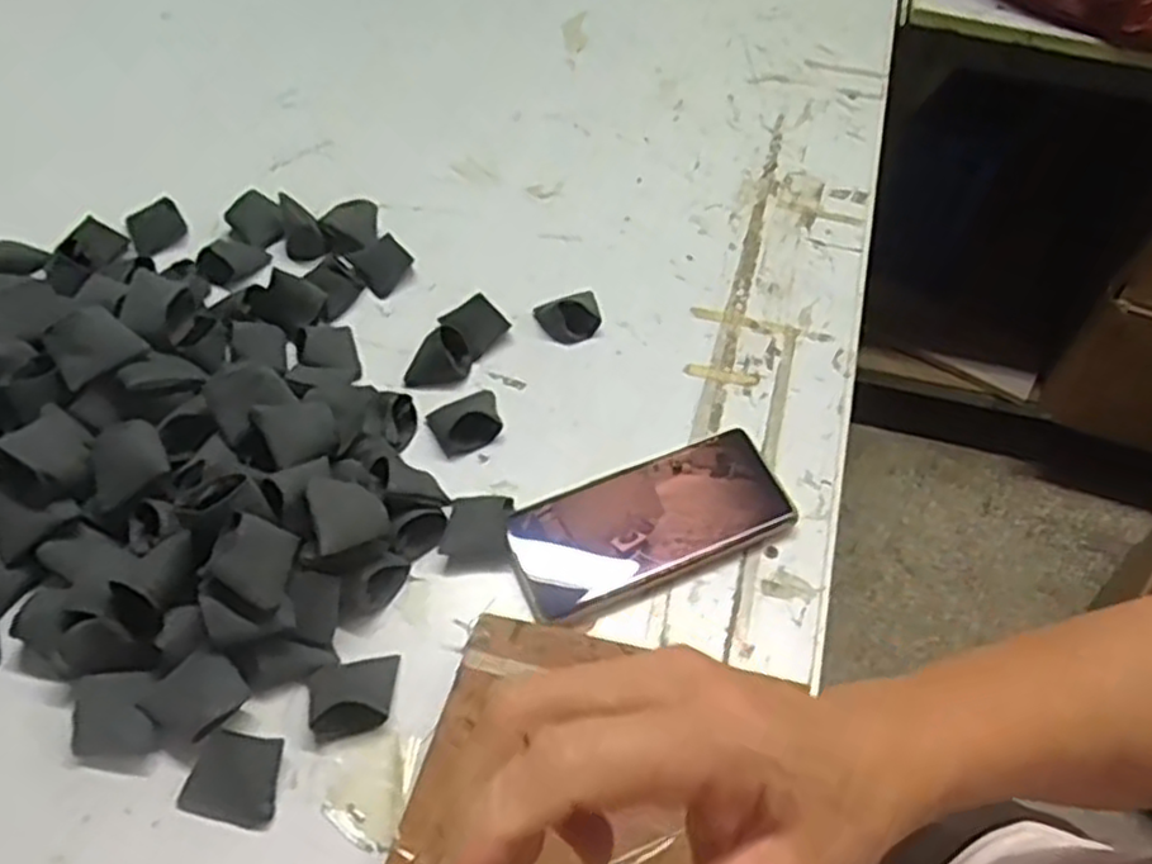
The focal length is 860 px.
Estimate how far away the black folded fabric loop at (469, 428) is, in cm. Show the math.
Opposite edges: (427, 425), (495, 397)
Physical size parallel to the image plane: about 4.5 cm
Size in pixels = sqrt((495 - 427)^2 + (425 - 397)^2) = 74 px
Depth = focal length * physical size / size in pixels = 860 * 4.5 / 74 = 52.3 cm
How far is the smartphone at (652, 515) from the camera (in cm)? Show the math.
Opposite edges: (517, 580), (775, 477)
Physical size parallel to the image plane: about 16.2 cm
Size in pixels = sqrt((775 - 517)^2 + (580 - 477)^2) = 278 px
Depth = focal length * physical size / size in pixels = 860 * 16.2 / 278 = 50.1 cm
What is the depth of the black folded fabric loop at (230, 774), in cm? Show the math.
Opposite edges: (179, 795), (274, 812)
Physical size parallel to the image plane: about 4.6 cm
Size in pixels = sqrt((274 - 179)^2 + (812 - 795)^2) = 97 px
Depth = focal length * physical size / size in pixels = 860 * 4.6 / 97 = 40.8 cm
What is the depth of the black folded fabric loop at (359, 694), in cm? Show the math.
Opposite edges: (308, 688), (395, 688)
Physical size parallel to the image plane: about 4.3 cm
Size in pixels = 395 - 308 = 87 px
Depth = focal length * physical size / size in pixels = 860 * 4.3 / 87 = 42.5 cm
